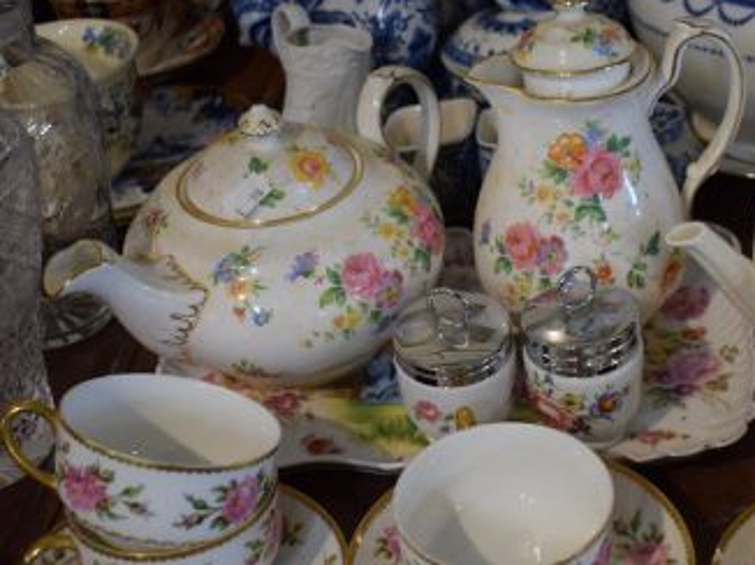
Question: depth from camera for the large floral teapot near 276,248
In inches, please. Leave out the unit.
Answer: 37.4

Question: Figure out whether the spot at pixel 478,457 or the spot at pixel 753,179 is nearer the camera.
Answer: spot at pixel 478,457

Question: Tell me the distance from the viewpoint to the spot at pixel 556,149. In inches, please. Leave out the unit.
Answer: 38.4

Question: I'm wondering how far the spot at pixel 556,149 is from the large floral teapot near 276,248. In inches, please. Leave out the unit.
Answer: 6.1

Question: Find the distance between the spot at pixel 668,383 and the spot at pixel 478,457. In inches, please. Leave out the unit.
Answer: 5.9

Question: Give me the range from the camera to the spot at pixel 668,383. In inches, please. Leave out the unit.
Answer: 40.4

